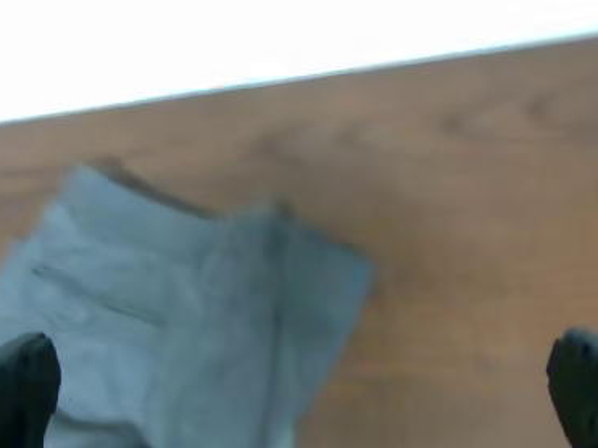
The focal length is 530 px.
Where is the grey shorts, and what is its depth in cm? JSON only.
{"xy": [174, 334], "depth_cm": 36.8}
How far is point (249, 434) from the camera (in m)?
0.34
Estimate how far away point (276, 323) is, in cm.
38.5
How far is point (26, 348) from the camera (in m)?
0.09
